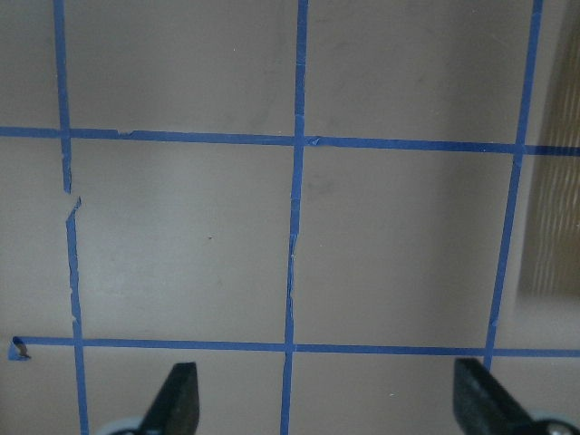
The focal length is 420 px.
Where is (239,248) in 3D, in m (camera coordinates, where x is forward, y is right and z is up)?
(0.465, -0.057, -0.033)

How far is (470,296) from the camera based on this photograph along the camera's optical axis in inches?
19.04

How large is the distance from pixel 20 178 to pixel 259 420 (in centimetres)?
38.8

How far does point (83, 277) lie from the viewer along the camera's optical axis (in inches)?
18.42

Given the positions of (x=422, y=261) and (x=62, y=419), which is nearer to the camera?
(x=422, y=261)

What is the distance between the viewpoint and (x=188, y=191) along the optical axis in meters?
0.45

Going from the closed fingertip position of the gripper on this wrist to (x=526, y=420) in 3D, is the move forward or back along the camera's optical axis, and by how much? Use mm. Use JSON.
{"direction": "back", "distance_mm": 51}

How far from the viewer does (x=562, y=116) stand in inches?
17.40

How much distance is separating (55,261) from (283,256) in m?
0.25

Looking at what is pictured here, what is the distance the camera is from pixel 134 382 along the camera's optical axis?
0.50 metres

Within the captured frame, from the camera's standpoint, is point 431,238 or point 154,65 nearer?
point 154,65

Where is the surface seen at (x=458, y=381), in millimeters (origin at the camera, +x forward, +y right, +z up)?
(142, 56, -55)

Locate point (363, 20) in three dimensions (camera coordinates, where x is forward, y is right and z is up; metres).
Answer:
(0.417, 0.072, 0.197)

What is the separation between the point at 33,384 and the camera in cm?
49.3

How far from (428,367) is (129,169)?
0.41m

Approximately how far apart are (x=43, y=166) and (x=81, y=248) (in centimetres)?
9.5

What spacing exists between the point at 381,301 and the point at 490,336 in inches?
5.47

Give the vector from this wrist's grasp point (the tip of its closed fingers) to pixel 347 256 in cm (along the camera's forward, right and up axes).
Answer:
(31.0, 5.1, 1.5)

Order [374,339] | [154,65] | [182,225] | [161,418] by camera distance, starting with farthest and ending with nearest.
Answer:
[374,339], [182,225], [154,65], [161,418]

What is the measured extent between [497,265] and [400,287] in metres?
0.11

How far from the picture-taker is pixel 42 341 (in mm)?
482

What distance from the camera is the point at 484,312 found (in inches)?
19.22

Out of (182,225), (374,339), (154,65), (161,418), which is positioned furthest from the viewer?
(374,339)

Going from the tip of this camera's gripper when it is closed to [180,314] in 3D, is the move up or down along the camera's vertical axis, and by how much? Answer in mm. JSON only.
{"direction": "down", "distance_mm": 51}

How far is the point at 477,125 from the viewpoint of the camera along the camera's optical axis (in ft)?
1.45

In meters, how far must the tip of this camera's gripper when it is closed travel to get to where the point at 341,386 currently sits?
0.38

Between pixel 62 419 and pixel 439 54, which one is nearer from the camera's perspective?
pixel 439 54
